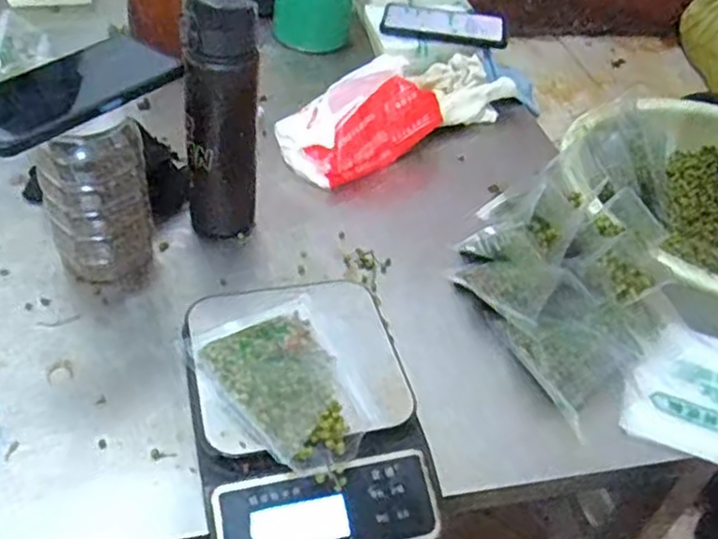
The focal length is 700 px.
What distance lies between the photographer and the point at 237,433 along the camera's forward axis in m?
0.457

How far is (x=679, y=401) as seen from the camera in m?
0.569

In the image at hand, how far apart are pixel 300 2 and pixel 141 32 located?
23.4cm

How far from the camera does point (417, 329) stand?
0.618 metres

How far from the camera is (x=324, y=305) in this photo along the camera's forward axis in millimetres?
543

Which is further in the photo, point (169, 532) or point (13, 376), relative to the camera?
point (13, 376)

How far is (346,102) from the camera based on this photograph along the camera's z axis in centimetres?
75.1

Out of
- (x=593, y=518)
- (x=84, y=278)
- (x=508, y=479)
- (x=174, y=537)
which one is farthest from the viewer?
(x=593, y=518)

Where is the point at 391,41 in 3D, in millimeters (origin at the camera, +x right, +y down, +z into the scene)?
(42, -293, 907)

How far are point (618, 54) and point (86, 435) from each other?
6.460ft

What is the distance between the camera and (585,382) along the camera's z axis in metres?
0.553

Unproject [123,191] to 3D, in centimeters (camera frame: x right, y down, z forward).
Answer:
(-19.3, -6.4, 57.7)

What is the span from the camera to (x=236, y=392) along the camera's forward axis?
1.525 ft

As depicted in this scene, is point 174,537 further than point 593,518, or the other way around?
point 593,518

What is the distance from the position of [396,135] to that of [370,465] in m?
0.429

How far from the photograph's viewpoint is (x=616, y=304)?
58.1cm

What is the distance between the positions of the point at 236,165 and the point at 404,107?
0.235 meters

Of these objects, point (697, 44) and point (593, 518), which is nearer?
point (593, 518)

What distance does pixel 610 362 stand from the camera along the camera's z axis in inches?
22.10

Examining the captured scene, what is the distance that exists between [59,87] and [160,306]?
0.624 ft

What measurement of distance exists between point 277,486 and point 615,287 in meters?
0.332

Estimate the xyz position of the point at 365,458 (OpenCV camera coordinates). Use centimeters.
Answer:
(0.4, 12.5, 46.7)

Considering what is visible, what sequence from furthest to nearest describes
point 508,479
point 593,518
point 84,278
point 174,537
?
point 593,518
point 84,278
point 508,479
point 174,537
